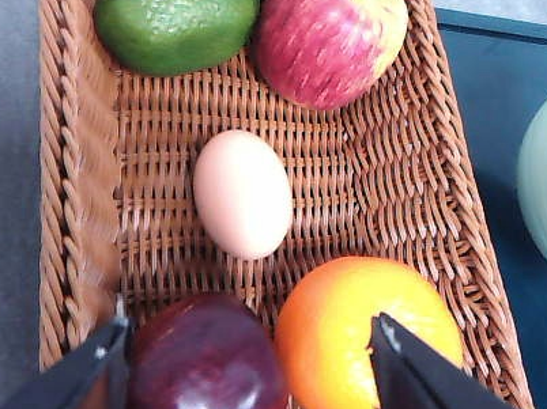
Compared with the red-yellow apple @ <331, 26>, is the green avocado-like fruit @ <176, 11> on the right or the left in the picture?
Left.
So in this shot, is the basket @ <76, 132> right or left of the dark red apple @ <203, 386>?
Left.
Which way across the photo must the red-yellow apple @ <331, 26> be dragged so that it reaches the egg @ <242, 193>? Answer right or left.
Left.
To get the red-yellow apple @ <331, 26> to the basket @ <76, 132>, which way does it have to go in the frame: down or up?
Down.
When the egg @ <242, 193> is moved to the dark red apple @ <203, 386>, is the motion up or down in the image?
Down.
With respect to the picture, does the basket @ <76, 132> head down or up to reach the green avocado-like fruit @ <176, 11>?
Up.
